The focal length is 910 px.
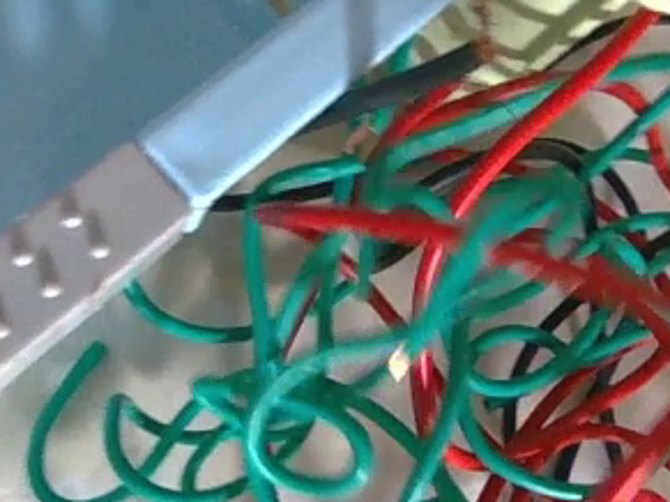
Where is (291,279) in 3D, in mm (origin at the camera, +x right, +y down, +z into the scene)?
(-9, 6, 187)

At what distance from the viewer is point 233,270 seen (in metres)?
0.18

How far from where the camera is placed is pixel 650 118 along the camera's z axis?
0.20 m

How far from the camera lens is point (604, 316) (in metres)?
0.18

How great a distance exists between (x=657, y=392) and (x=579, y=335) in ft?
0.10

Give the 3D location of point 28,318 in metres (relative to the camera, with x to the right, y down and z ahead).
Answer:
(-0.031, 0.007, 0.093)

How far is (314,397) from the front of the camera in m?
0.16

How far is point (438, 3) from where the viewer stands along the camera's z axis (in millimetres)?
115

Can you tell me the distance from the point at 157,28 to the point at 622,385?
4.83 inches

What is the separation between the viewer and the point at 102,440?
0.17m

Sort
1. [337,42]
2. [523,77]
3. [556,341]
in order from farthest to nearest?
1. [556,341]
2. [523,77]
3. [337,42]

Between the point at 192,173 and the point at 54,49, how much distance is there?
9.7cm

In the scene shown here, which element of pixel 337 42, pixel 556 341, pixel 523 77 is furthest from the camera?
pixel 556 341

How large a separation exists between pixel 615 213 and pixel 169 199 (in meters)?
0.13

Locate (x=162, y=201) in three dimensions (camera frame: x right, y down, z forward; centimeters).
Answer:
(-1.9, -0.5, 9.9)

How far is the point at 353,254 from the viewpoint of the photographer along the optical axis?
0.603 ft

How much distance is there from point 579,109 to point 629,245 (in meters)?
0.04

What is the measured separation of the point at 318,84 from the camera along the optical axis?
10.8 centimetres

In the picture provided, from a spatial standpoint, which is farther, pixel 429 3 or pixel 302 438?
pixel 302 438

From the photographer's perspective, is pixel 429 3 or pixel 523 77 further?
pixel 523 77

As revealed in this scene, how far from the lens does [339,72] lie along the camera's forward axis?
0.11 metres
